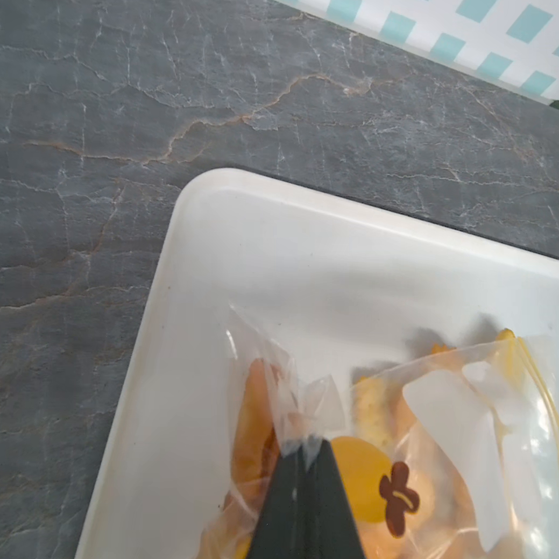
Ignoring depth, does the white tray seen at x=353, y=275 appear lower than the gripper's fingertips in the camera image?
no
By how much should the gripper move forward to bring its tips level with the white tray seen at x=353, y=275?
15.2cm
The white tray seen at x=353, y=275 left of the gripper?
no
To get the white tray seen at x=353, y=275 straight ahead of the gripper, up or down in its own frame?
down
